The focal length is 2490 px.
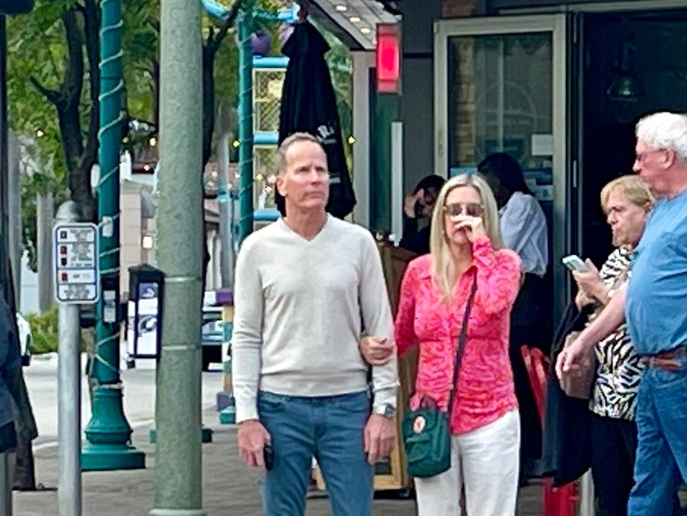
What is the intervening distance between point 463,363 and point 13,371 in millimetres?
3952

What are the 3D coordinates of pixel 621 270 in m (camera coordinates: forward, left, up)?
(10.09, -1.12, -0.05)

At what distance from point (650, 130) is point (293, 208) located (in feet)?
5.04

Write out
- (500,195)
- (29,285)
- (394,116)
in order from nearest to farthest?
1. (500,195)
2. (394,116)
3. (29,285)

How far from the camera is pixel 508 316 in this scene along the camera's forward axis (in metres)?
8.85

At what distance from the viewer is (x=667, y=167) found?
31.0 ft

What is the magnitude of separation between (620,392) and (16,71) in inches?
658

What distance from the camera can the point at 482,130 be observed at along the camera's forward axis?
16.1 m

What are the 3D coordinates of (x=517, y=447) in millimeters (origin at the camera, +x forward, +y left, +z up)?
(8968, -622, -679)

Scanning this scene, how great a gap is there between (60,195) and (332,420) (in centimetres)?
3485

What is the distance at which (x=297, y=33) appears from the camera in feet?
59.1

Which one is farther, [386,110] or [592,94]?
[386,110]

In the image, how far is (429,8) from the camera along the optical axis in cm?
1612

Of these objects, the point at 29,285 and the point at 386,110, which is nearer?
the point at 386,110

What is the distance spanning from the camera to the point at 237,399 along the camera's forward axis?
345 inches

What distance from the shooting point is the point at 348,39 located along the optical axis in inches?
1233

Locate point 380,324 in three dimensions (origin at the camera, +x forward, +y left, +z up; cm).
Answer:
(890, -13, -24)

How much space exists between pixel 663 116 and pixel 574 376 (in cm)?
111

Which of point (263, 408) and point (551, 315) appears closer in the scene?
point (263, 408)

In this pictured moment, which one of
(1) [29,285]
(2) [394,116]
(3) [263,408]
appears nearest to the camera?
(3) [263,408]

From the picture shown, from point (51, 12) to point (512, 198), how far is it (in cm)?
503

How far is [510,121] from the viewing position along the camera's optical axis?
629 inches

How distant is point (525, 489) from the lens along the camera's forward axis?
15613mm
